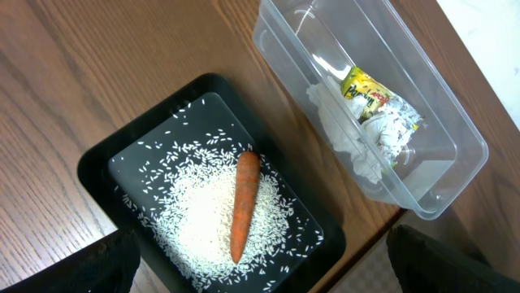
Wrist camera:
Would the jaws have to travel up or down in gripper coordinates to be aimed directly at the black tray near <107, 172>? Down.
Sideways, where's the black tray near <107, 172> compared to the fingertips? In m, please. 0.174 metres to the left.
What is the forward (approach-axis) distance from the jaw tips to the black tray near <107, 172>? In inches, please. 7.2 inches.
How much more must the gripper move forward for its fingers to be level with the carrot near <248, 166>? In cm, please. 19.8 centimetres.
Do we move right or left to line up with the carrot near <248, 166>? Left.
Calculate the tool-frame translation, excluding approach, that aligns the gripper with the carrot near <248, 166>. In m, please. 0.015 metres to the left and 0.085 metres down.
